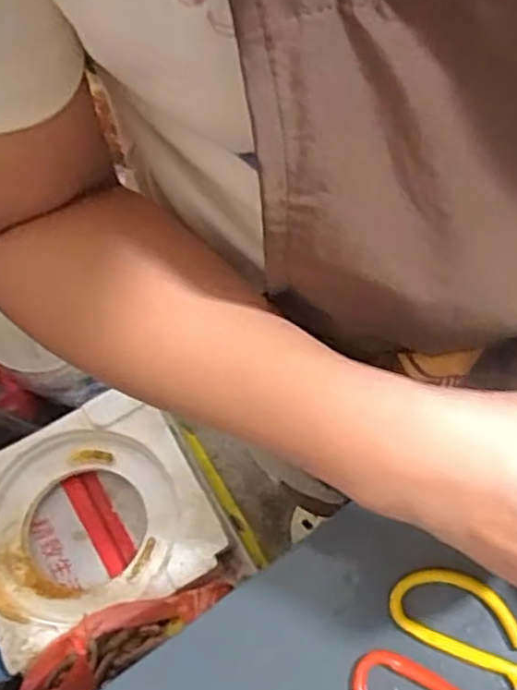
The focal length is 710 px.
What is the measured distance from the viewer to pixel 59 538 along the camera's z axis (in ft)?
3.57

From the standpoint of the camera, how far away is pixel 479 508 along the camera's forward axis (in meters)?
0.24

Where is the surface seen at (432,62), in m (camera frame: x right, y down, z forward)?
(0.051, -0.080, 0.207)

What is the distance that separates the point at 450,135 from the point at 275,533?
1.09m

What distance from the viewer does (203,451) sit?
1334mm

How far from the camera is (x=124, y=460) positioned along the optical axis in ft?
3.58

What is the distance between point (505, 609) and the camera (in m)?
0.39

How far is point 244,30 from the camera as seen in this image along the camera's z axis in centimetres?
20.2

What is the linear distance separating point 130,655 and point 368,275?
82.0 centimetres

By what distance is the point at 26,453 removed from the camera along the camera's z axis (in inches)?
43.53

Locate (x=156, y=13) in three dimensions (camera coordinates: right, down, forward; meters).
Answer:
(-0.026, -0.090, 0.215)

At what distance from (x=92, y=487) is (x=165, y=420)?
0.545 feet

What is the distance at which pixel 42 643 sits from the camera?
96.3 cm

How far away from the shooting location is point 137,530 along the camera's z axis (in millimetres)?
1087

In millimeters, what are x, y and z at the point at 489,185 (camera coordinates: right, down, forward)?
(78, -52, 234)
